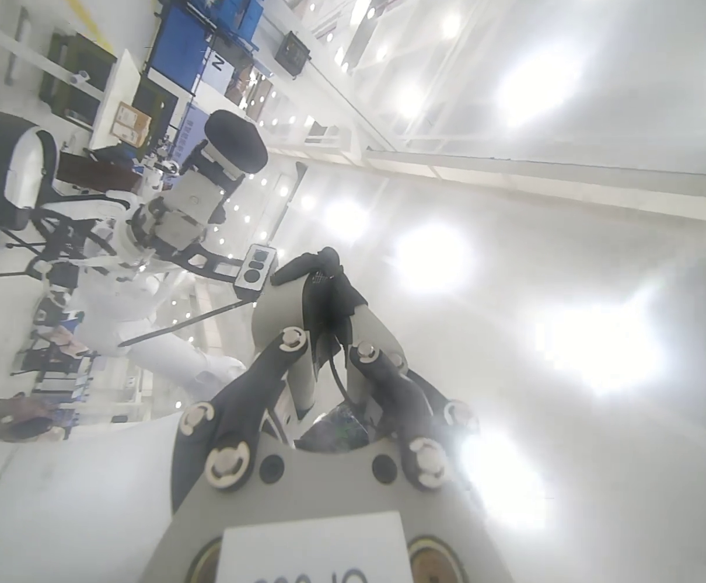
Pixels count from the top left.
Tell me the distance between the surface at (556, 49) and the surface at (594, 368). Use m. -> about 2.70 metres
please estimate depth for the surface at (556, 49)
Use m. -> about 2.35 metres
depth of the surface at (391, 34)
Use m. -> about 4.22 metres
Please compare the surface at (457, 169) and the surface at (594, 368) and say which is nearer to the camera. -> the surface at (594, 368)
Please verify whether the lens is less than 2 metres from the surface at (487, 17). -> no
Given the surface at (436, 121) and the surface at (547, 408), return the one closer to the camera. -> the surface at (547, 408)
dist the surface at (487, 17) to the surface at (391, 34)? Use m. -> about 1.90 metres
